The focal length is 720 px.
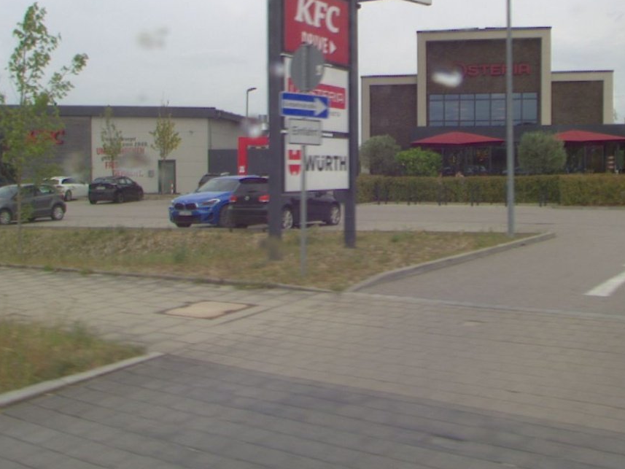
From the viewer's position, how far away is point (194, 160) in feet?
163

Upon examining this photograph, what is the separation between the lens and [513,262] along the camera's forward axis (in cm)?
1092

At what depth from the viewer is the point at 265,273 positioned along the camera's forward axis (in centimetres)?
957

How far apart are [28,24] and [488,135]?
27.4 meters

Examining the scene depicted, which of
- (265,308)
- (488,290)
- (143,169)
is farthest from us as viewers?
(143,169)

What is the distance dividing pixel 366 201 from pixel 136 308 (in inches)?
967

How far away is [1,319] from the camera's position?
733 cm

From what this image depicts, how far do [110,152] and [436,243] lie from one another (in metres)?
34.8

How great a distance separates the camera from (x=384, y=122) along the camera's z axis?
44.3m

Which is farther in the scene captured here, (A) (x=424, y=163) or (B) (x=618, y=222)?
(A) (x=424, y=163)

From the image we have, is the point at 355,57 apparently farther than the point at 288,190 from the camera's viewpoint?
Yes

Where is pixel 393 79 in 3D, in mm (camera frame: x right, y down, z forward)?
(5038, -9220, 43735)

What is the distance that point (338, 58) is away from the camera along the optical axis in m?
12.1

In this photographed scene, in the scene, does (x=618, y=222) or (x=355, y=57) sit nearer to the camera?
(x=355, y=57)

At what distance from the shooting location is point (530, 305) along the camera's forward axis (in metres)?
7.26

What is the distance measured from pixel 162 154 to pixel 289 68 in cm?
3517

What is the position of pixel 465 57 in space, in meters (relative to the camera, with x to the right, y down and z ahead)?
(9.39, -10.44, 43.13)

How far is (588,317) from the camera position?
265 inches

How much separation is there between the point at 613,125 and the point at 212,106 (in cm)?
2571

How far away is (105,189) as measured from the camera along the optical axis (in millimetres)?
40149

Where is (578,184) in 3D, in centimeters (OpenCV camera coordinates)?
(1000, -179, 2665)

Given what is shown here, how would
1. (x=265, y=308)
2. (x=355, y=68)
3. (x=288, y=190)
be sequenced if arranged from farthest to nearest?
1. (x=355, y=68)
2. (x=288, y=190)
3. (x=265, y=308)

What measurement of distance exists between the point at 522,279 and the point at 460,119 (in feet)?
117
